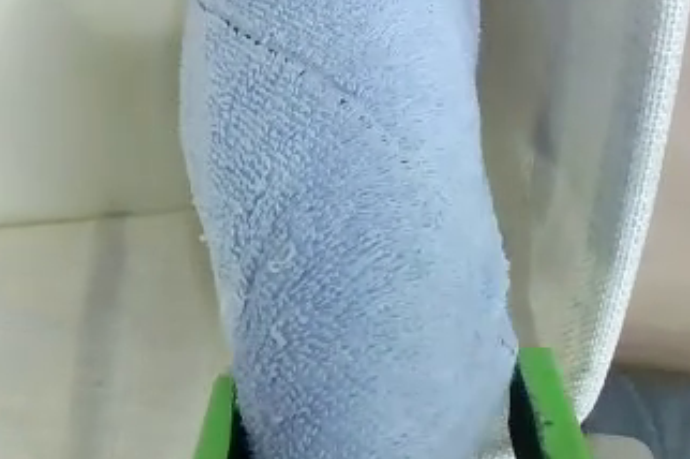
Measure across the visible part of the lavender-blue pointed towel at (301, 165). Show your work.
True size ≈ 5.3 cm
Edges: (190, 175), (480, 149)
Size in pixels = √((480 − 190)² + (175 − 149)²) = 291 px
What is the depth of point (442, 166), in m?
0.128
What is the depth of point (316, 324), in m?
0.120
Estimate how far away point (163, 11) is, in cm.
26.5
